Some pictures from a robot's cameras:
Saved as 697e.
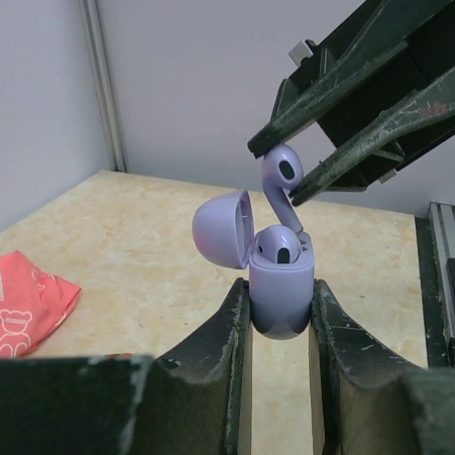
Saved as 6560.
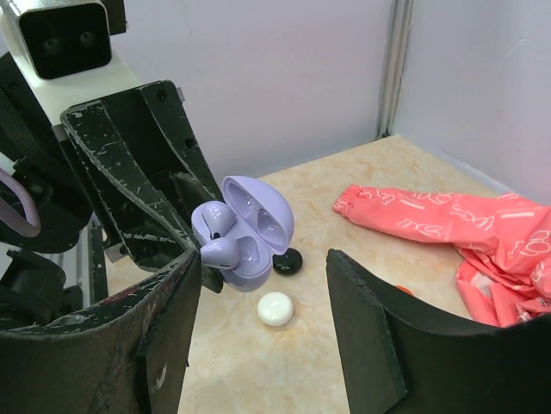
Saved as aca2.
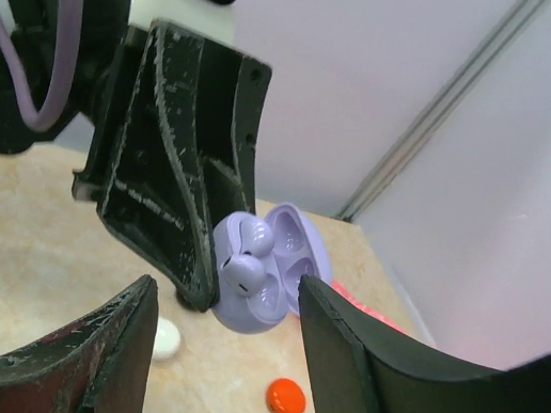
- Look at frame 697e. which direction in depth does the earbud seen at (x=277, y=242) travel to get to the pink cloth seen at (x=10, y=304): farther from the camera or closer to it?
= farther
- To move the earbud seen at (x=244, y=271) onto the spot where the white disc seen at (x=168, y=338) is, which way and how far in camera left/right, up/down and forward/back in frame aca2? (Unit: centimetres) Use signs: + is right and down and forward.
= (-8.2, +10.7, +30.6)
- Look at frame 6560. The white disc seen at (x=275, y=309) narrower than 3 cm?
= No
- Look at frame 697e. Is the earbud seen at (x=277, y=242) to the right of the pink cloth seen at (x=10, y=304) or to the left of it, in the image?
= right
